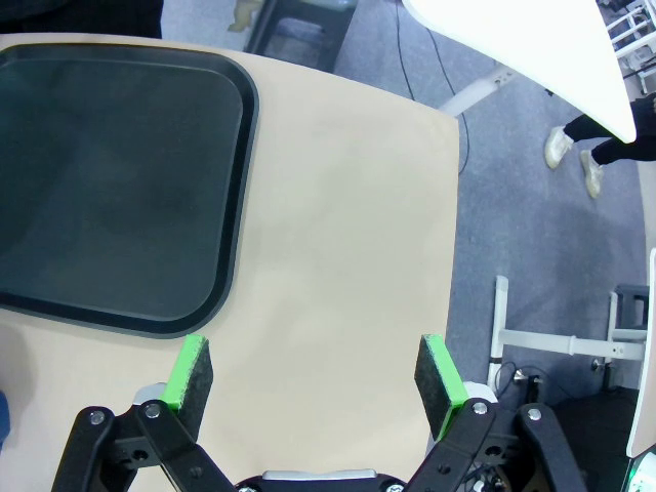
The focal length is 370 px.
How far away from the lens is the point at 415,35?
139.4cm

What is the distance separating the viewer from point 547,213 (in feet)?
4.840

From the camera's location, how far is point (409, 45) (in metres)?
1.378

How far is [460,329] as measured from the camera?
4.219 feet

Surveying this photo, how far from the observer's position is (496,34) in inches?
17.49

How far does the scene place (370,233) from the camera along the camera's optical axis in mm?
357

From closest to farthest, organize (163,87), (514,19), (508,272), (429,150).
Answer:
(163,87)
(429,150)
(514,19)
(508,272)

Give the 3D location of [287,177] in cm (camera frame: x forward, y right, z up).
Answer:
(33.6, -3.9, 7.2)

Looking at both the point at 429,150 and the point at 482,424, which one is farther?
the point at 429,150

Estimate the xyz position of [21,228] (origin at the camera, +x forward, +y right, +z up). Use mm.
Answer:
(254, -284, 26)

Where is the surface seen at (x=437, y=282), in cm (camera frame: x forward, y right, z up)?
(37.5, 11.2, -2.8)

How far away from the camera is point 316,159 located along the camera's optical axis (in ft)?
1.136

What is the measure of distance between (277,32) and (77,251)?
1175mm

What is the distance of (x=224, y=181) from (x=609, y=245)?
2.098 meters

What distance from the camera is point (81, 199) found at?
0.276m

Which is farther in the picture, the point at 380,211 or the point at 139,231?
the point at 380,211

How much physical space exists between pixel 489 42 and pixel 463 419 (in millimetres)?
531

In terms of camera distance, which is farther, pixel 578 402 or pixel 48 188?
pixel 578 402

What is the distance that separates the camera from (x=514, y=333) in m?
1.234

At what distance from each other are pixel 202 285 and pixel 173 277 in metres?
0.026

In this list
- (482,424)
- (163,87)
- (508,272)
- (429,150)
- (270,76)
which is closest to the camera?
(482,424)

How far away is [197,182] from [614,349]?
1.168 metres

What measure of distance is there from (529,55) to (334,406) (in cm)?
57.1
